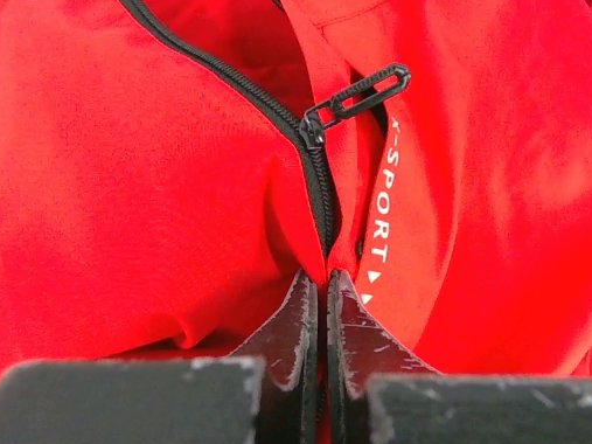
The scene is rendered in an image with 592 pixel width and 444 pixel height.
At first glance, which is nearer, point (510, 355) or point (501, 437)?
point (501, 437)

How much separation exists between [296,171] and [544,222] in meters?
0.132

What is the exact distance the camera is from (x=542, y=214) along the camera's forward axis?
213 mm

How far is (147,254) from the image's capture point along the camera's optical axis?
0.171 m

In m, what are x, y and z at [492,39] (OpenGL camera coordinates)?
(0.097, 0.091, -0.219)

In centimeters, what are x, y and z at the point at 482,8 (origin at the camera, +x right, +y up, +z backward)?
(9.3, 10.6, -22.0)

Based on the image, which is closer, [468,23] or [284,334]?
[284,334]

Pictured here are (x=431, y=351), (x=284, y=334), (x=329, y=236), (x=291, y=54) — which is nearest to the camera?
(x=284, y=334)

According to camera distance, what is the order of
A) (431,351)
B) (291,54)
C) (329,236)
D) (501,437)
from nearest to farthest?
(501,437)
(329,236)
(431,351)
(291,54)

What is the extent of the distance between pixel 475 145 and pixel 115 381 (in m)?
0.209

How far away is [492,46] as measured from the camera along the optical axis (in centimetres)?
21.9

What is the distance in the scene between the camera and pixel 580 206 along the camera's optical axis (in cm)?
21.4

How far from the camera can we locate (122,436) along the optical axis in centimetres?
3.1

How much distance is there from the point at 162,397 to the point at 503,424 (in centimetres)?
2.4

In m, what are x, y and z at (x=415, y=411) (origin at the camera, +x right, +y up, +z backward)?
(0.008, -0.013, -0.031)

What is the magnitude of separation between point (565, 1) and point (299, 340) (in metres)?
0.238

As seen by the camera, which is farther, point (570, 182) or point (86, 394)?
point (570, 182)

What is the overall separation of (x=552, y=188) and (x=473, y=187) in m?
0.041

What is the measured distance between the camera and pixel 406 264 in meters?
0.173

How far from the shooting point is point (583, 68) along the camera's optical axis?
0.225m

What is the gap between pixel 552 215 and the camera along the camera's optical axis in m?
0.213

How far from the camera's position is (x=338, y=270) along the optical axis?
0.144 meters

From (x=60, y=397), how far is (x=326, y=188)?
0.125m
